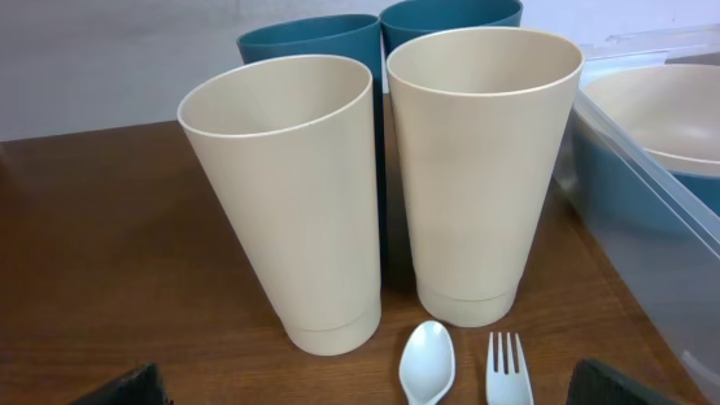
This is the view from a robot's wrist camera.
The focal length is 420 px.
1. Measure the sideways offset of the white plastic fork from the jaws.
To be in line with the white plastic fork, the fingertips should slide 0.080 metres right.
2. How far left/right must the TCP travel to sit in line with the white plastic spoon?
Measured left/right from the fingertips, the white plastic spoon sits 0.034 metres right.
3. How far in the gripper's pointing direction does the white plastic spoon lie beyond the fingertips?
In the gripper's forward direction, the gap from the tips to the white plastic spoon measures 0.126 metres.
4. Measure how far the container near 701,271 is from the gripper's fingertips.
Distance from the claw tips to the container near 701,271 is estimated at 0.199 metres.
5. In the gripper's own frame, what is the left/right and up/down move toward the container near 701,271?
Aligning the claw with the container near 701,271 in gripper coordinates takes 0.164 metres right and 0.036 metres down.
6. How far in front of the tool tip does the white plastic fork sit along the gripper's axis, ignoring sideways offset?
In the pointing direction, the distance still to close between the jaws and the white plastic fork is 0.113 metres.
